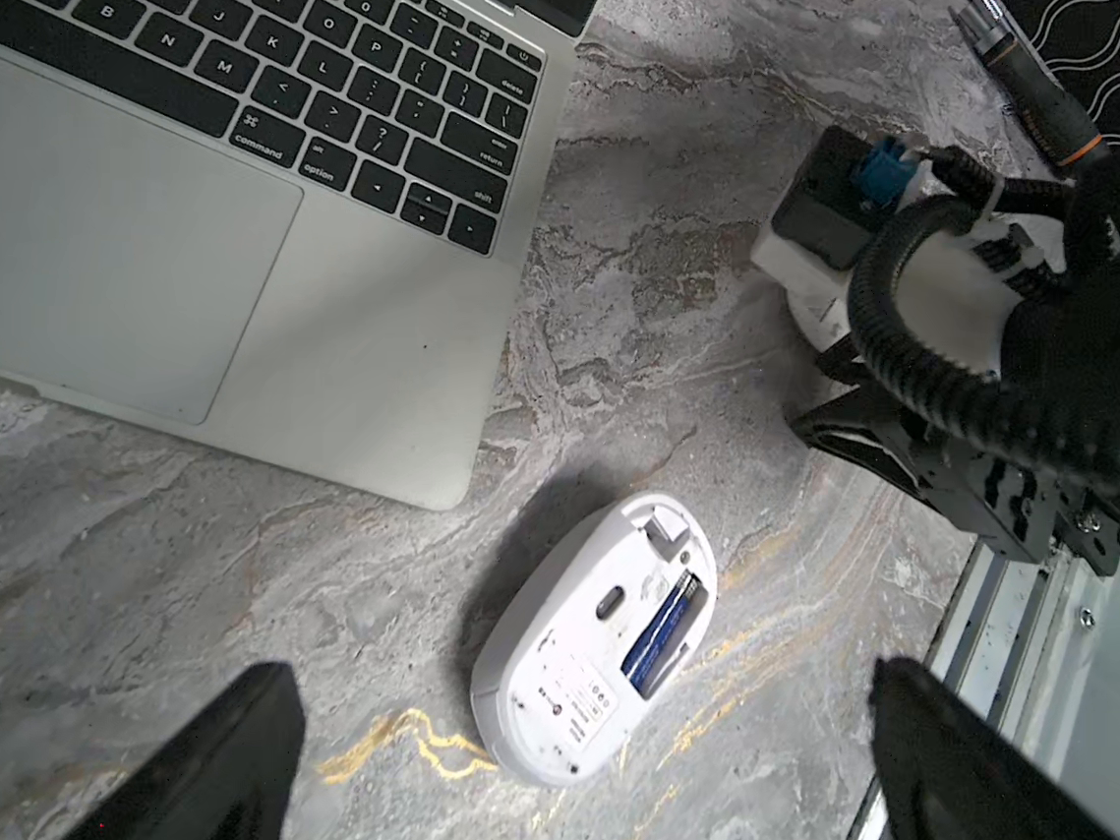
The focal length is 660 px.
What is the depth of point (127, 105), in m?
0.220
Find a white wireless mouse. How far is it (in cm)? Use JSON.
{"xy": [598, 633], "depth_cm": 21.6}
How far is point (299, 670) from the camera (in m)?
0.201
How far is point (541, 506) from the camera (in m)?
0.250
